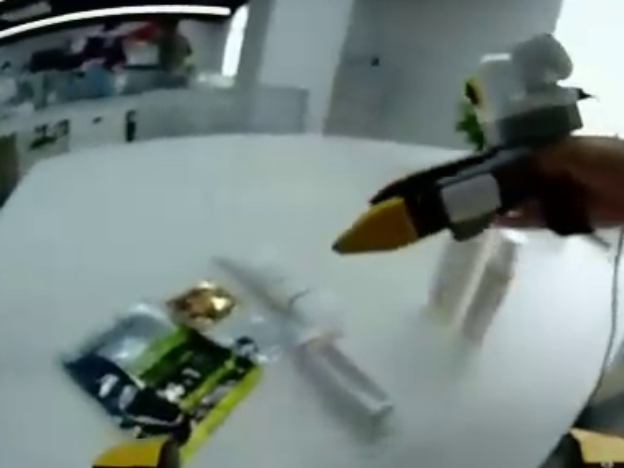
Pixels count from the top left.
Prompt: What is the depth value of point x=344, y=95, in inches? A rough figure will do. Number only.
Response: 136

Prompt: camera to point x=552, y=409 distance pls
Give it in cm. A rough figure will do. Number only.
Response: 24

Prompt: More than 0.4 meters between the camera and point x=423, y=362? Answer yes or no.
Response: No

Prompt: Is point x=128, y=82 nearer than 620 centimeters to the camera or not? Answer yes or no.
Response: Yes

